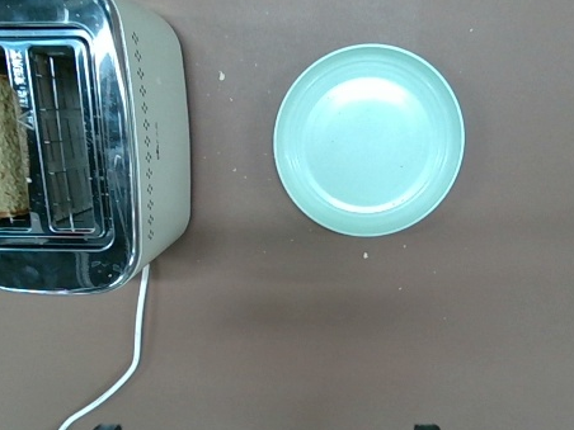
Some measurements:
> Which half of the frame is the worse place to drop a tool that must not touch the toaster, right or left?
left
> After spinning the image half a turn, is the toaster on the left-hand side?
no
